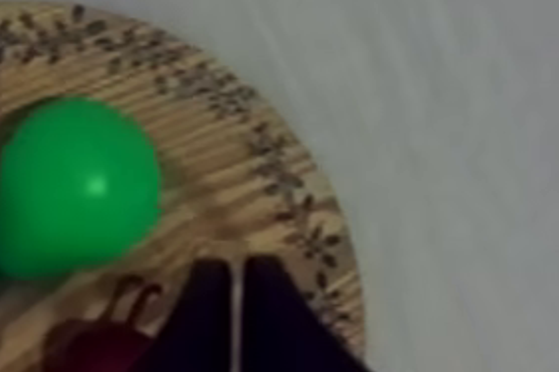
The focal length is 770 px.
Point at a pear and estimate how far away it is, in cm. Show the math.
Location: (68, 186)
Endpoints: (68, 271), (83, 98)
Size in pixels = sqrt((83 - 68)^2 + (271 - 98)^2) = 174 px
Physical size ≈ 7.2 cm
Depth = focal length * physical size / size in pixels = 770 * 7.2 / 174 = 31.9 cm
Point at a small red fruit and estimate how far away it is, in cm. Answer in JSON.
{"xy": [88, 363], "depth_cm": 31.9}
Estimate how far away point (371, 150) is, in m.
0.413
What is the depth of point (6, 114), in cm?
35.0
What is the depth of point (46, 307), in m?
0.354
